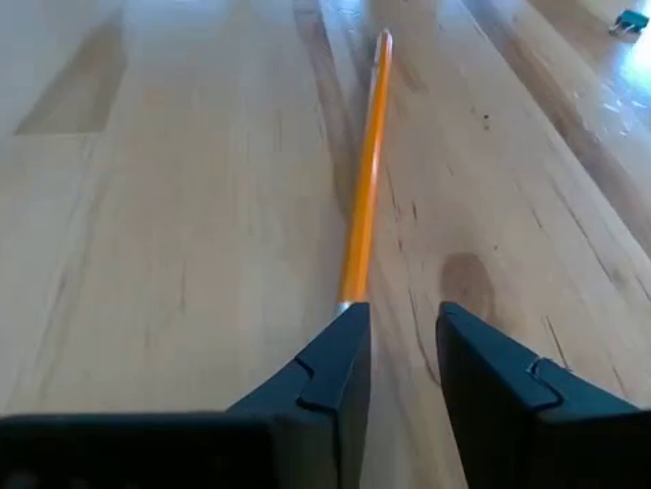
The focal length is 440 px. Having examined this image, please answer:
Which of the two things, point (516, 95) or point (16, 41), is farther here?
point (16, 41)

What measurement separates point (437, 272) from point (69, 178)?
0.418 ft

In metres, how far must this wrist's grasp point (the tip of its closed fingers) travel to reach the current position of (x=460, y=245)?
0.043

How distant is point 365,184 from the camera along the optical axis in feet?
0.505

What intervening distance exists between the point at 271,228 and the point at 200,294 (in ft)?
0.100

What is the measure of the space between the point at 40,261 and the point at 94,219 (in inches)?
0.76

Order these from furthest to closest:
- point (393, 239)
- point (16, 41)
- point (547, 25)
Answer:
1. point (547, 25)
2. point (16, 41)
3. point (393, 239)

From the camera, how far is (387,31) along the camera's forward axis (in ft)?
0.764

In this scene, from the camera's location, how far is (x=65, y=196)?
0.153 metres

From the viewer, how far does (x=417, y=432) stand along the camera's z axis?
0.103m

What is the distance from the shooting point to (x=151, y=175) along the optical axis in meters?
0.160

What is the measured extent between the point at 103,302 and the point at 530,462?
11.3 centimetres

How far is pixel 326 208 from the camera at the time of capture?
0.491 ft

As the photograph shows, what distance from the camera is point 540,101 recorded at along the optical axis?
193mm

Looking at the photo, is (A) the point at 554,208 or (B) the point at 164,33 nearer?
(A) the point at 554,208

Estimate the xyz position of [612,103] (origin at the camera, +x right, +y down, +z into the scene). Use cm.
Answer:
(13.4, -6.6, 19.3)

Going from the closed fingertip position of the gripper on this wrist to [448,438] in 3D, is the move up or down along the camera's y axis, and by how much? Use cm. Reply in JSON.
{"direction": "down", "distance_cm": 2.7}

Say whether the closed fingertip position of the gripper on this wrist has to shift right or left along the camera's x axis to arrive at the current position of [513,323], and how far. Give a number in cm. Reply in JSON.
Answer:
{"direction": "right", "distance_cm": 3.2}

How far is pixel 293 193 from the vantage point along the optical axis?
0.505ft

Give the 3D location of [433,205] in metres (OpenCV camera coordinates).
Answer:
(0.038, -0.013, 0.151)

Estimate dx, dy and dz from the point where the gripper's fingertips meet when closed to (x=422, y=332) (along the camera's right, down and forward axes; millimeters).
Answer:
(6, 5, 12)

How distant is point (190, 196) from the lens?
153mm

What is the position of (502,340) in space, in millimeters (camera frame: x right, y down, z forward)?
(33, 18, 80)

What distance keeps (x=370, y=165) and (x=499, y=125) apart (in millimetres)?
65

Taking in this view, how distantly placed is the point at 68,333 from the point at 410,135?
0.437ft

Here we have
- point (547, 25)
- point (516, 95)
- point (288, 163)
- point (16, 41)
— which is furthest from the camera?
point (547, 25)

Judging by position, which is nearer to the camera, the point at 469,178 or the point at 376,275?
the point at 376,275
